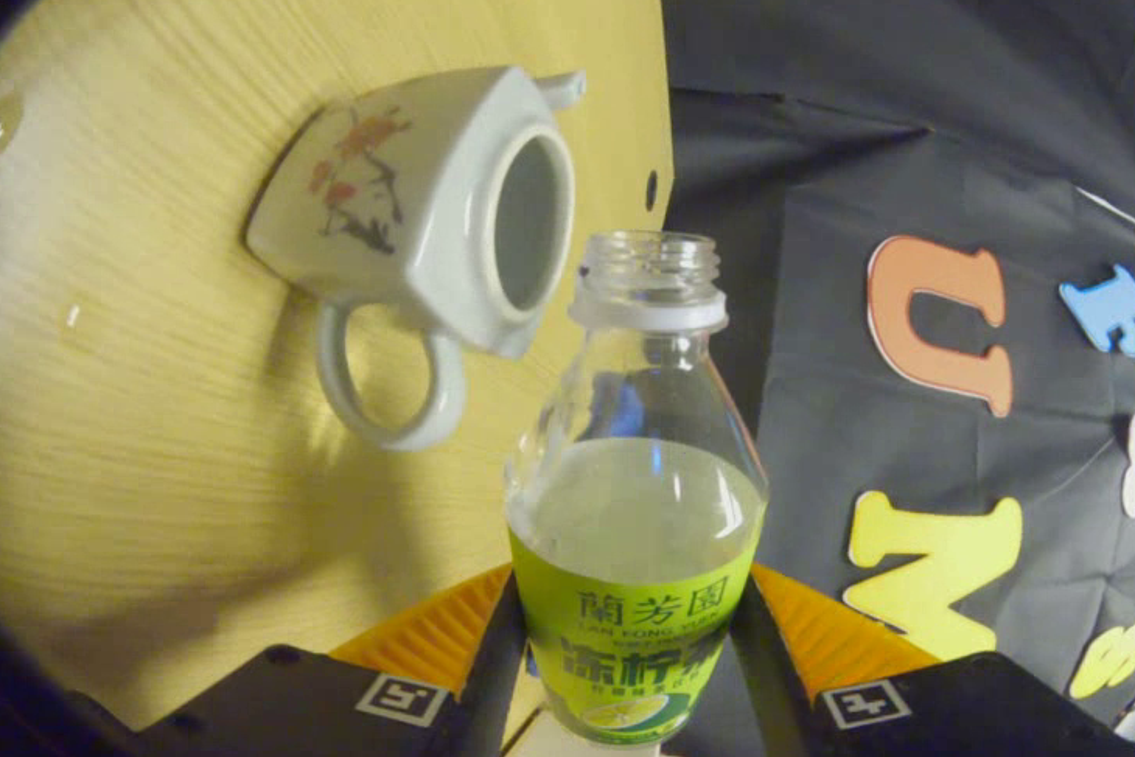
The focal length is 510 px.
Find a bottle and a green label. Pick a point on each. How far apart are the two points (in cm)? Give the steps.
Bottle: pixel (632, 470), depth ≈ 9.5 cm
Green label: pixel (625, 638), depth ≈ 10.2 cm
Gap across the image ≈ 4.6 cm
Depth gap = 10.2 - 9.5 = 0.7 cm
Distance = √(gap across the image² + depth gap²) = √(4.6² + 0.7²) = 4.7 cm
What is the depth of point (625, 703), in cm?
11.6
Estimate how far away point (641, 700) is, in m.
0.115
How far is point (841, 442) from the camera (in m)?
0.617
